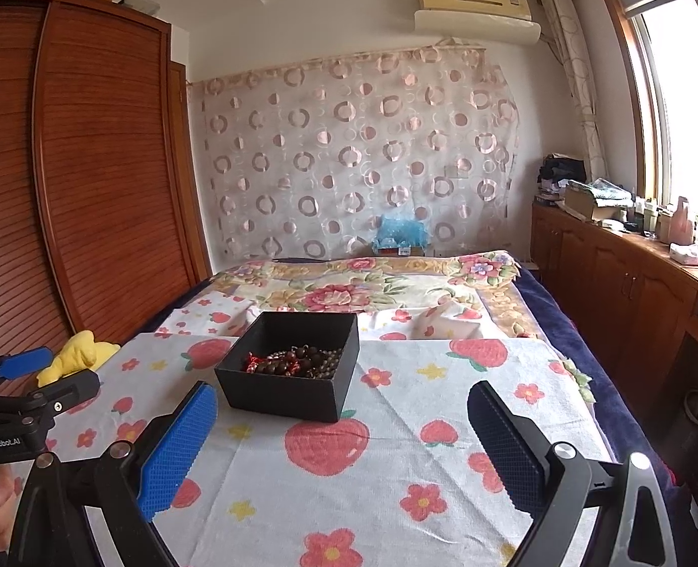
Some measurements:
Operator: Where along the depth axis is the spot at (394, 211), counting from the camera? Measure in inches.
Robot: The camera is 83.3 in from the spot at (394, 211).
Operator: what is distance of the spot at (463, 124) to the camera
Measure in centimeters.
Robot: Its depth is about 178.0 cm.
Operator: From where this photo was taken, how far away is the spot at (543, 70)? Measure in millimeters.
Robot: Maybe 1506 mm.
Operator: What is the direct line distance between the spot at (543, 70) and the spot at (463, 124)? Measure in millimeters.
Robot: It's about 854 mm.
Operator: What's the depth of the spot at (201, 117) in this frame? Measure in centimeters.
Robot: The camera is 195.2 cm from the spot at (201, 117).
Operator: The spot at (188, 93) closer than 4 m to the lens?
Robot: yep
